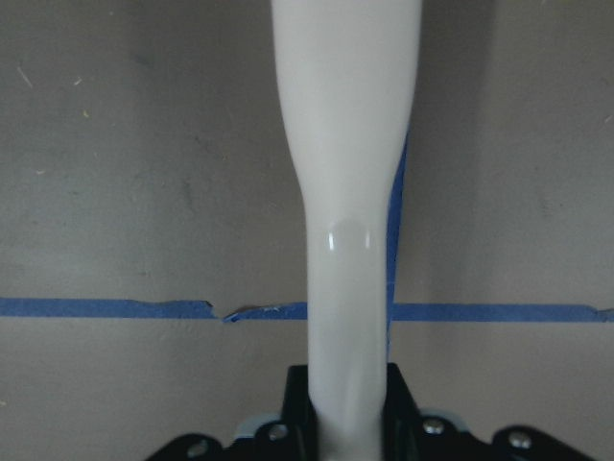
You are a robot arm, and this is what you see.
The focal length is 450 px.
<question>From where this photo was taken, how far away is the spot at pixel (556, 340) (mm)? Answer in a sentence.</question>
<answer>The distance between the lens and the spot at pixel (556, 340) is 227 mm.</answer>
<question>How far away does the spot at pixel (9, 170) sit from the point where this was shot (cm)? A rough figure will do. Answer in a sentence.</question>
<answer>From the lens, the spot at pixel (9, 170) is about 19 cm away.</answer>
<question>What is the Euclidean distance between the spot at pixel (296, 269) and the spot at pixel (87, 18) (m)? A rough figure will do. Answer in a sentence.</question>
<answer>Going straight from the spot at pixel (296, 269) to the spot at pixel (87, 18) covers 0.14 m.</answer>
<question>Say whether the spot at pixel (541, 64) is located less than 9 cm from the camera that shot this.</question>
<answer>No.</answer>
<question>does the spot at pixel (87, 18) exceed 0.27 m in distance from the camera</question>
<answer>No.</answer>
